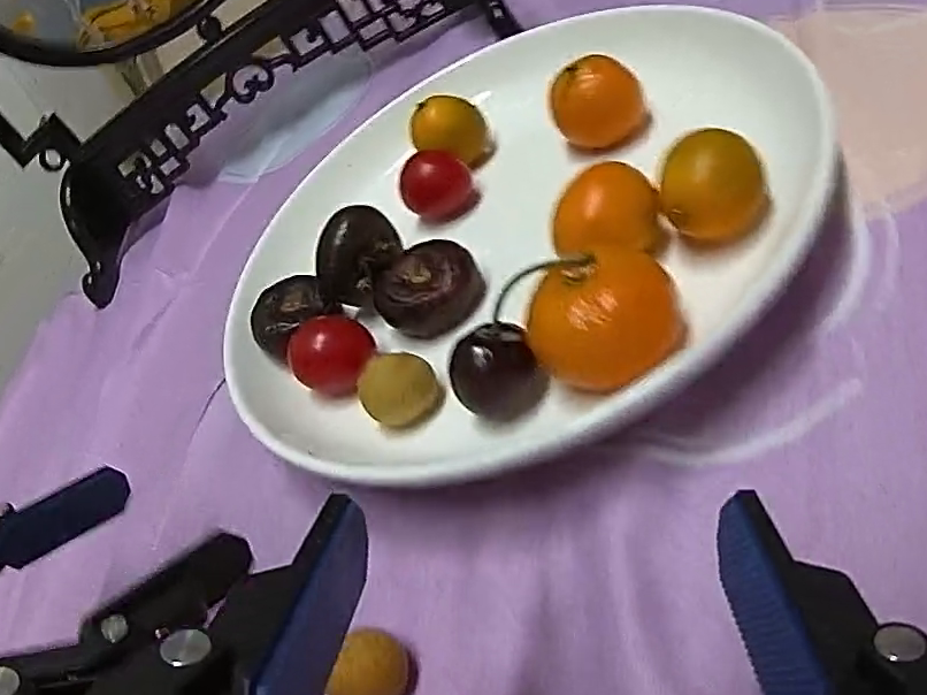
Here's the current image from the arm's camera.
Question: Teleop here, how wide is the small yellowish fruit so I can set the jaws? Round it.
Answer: 3 centimeters

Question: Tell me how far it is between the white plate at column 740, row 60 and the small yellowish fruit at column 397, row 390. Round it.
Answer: 19 centimeters

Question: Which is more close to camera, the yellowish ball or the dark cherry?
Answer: the yellowish ball

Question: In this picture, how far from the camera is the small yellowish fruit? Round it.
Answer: 23 centimeters

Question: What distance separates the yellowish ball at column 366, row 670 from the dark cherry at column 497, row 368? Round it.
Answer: 9 centimeters

